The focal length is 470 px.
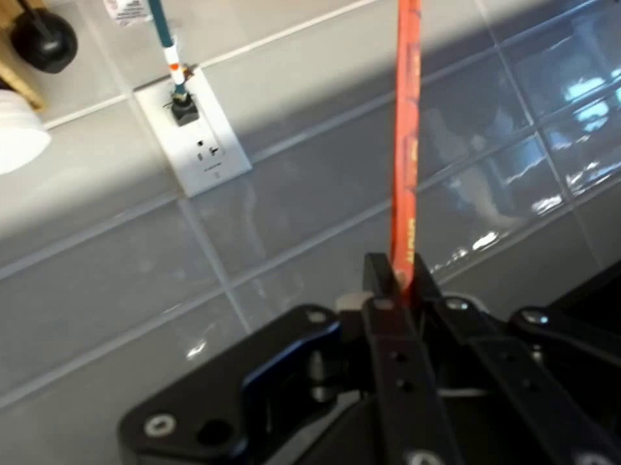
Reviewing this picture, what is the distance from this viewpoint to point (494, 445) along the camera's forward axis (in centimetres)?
8.3

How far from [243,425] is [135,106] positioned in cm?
42.1

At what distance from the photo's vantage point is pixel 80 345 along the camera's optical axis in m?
0.43

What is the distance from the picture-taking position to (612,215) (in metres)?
0.57

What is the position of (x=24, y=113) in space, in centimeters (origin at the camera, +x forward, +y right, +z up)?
(35.2, -21.3, 8.9)

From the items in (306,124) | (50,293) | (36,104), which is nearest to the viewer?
(36,104)

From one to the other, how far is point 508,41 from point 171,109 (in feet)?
1.26

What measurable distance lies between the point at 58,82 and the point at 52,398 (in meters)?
0.29

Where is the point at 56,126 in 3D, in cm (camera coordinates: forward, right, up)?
(43.0, -23.1, 9.6)

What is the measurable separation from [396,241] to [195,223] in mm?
325

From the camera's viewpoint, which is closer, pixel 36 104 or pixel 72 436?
pixel 36 104

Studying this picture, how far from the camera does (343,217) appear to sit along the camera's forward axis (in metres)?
0.49

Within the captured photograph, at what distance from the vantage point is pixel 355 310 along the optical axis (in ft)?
0.44

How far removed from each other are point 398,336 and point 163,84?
41.3 cm

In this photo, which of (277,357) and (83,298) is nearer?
(277,357)

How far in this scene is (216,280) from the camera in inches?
18.06

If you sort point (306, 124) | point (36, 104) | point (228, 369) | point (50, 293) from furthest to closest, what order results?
point (306, 124) → point (50, 293) → point (36, 104) → point (228, 369)

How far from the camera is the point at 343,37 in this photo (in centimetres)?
50.0

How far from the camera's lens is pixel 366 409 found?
0.09 m

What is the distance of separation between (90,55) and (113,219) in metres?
0.15

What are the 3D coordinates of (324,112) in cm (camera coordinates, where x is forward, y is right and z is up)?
(49.1, 1.4, 12.5)

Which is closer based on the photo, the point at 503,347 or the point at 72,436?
the point at 503,347

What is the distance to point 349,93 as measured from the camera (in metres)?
0.50
